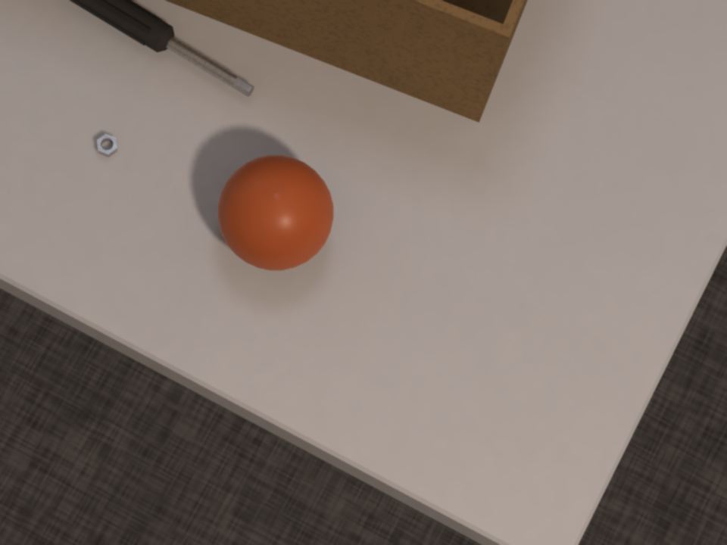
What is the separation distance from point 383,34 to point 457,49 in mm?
40

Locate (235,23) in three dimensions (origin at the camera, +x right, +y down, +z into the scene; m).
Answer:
(-0.066, -0.128, 1.030)

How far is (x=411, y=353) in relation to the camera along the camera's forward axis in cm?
99.8

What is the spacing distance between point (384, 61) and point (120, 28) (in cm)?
13.7

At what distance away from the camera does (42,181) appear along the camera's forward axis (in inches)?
39.73

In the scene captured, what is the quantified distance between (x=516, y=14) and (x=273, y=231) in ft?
0.51

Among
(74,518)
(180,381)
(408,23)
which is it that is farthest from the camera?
(74,518)

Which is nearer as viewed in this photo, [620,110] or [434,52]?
[434,52]

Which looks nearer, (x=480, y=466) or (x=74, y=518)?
(x=480, y=466)

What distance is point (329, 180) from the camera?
1.02 m

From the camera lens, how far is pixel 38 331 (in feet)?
6.24

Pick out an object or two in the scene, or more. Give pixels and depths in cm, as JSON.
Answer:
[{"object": "nut", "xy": [104, 139], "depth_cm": 101.3}]

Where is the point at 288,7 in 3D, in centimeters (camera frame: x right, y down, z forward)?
(-3.7, -13.0, 98.2)

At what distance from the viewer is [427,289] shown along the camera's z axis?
1007 millimetres

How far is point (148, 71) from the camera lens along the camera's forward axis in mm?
1027

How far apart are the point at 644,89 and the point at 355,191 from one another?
0.527 ft

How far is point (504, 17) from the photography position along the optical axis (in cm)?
104.3

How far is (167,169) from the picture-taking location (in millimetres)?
1015
